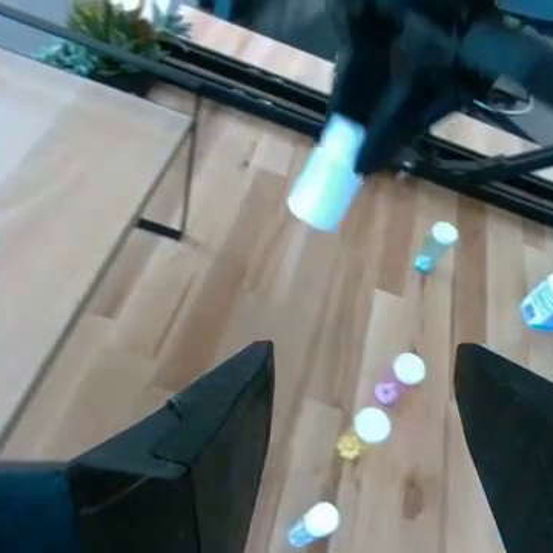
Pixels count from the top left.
Prompt: How long is a straight line from the fingertips to the white cap at (372, 423)? I need it in millimeters. No need to be exact.
Response: Roughly 282 millimetres.

